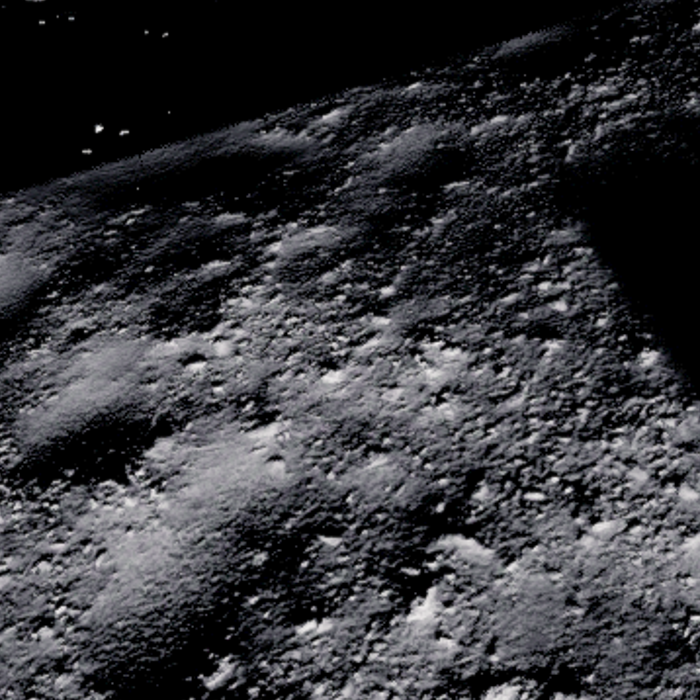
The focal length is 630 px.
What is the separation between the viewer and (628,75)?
4.11 m

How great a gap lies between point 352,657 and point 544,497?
87 centimetres

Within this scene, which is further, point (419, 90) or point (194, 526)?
point (419, 90)

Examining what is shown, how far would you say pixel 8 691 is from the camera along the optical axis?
79.2 inches

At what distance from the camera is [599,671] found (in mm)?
1846

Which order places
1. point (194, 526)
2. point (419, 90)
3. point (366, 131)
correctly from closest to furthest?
point (194, 526) < point (366, 131) < point (419, 90)

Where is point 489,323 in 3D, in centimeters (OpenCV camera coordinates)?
(59, -10, 279)

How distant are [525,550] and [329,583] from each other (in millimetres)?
675

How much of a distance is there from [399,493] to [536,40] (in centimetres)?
360

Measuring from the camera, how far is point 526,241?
10.3ft

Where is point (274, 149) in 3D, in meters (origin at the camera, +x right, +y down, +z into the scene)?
(-0.49, -1.23, 4.06)

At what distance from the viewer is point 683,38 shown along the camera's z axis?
433 cm

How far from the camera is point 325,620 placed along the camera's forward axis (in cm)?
204

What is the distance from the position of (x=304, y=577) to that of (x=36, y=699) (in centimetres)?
104

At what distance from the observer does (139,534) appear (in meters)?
2.34

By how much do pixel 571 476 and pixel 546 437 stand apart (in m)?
0.18

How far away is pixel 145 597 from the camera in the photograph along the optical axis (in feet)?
7.13

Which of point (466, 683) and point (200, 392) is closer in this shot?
point (466, 683)

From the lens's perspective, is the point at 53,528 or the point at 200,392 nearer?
the point at 53,528

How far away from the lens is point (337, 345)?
2817 millimetres

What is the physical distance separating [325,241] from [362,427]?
3.95 ft

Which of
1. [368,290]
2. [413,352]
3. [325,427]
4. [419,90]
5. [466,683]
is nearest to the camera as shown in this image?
[466,683]

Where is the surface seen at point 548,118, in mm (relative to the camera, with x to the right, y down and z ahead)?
(1110, -1291, 3888)
